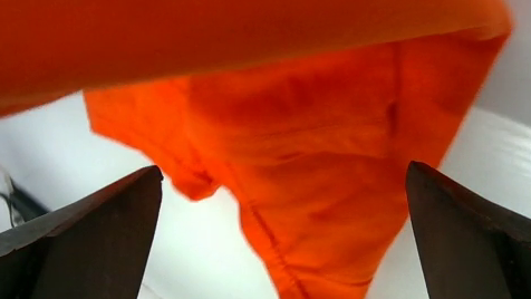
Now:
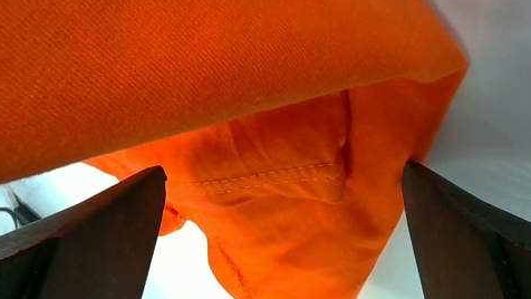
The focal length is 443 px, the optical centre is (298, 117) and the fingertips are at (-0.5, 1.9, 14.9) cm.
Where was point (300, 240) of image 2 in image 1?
[340, 196]
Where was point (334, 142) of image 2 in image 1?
[385, 98]
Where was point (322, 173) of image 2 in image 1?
[374, 128]
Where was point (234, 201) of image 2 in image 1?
[282, 156]
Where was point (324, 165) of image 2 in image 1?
[375, 121]
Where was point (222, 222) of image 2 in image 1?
[264, 181]
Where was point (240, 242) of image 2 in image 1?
[278, 201]
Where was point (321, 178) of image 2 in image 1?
[372, 132]
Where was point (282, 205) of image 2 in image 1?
[327, 162]
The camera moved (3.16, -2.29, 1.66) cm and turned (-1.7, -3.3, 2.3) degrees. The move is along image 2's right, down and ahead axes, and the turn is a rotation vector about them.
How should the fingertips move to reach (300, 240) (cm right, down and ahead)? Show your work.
Same point in image 1: (340, 196)
Lens distortion: small
Without the rotation = (340, 196) rotated by (1.7, 3.3, -2.3) degrees = (369, 181)
Parallax in x = 369 - 300 = 69 px
Pixels from centre = 369 - 298 = 71 px
Depth = (focal length * move right - pixels from centre * move ahead) / parallax = (443 * 3.16 - 71 * 1.66) / 69 = (1399.88 - 117.86) / 69 = 1282.02 / 69 = 18.6 cm
Right of the camera = (x - centre x) * depth / focal length = (300 - 298) * 18.6 / 443 = 0.1 cm
Down from the camera = (y - centre y) * depth / focal length = (240 - 117) * 18.6 / 443 = 5.2 cm
Offset = (right, down, depth) - fingertips = (0.1, 5.2, 18.6) - (-0.5, 1.9, 14.9) = (0.6, 3.3, 3.7) cm
Is that point where the fingertips would close? no
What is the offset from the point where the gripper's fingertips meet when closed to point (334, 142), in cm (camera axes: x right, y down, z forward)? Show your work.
Same point in image 1: (385, 98)
Lens distortion: small
Without the rotation = (385, 98) rotated by (1.7, 3.3, -2.3) degrees = (411, 80)
Parallax in x = 411 - 334 = 77 px
Pixels from centre = 411 - 298 = 113 px
Depth = (focal length * move right - pixels from centre * move ahead) / parallax = (443 * 3.16 - 113 * 1.66) / 77 = (1399.88 - 187.58) / 77 = 1212.3 / 77 = 15.7 cm
Right of the camera = (x - centre x) * depth / focal length = (334 - 298) * 15.7 / 443 = 1.3 cm
Down from the camera = (y - centre y) * depth / focal length = (142 - 117) * 15.7 / 443 = 0.9 cm
Offset = (right, down, depth) - fingertips = (1.3, 0.9, 15.7) - (-0.5, 1.9, 14.9) = (1.8, -1.0, 0.8) cm
Is that point where the fingertips would close? maybe
